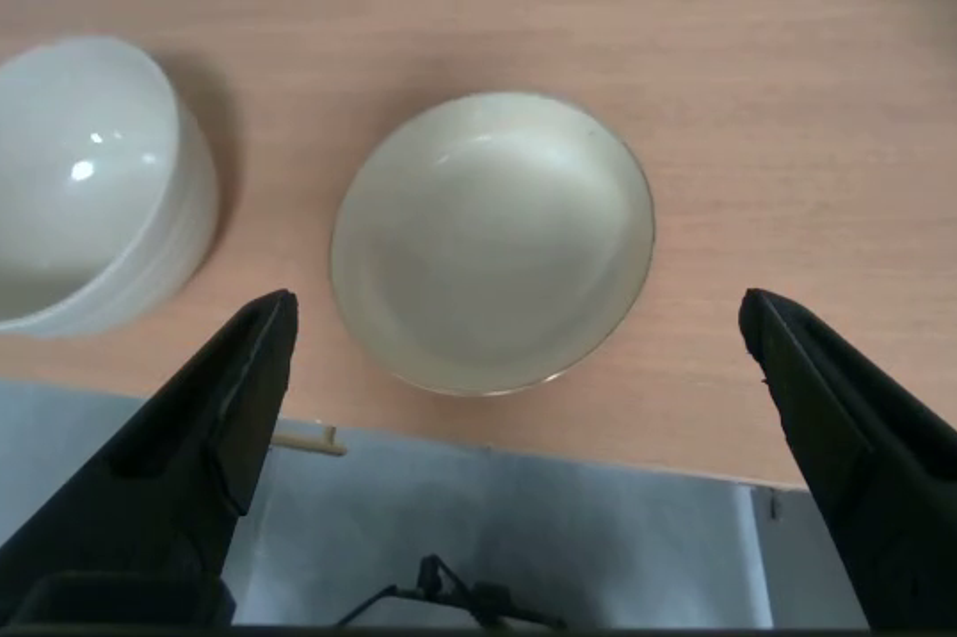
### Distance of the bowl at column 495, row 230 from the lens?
Around 255 millimetres.

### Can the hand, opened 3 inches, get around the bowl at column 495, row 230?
No

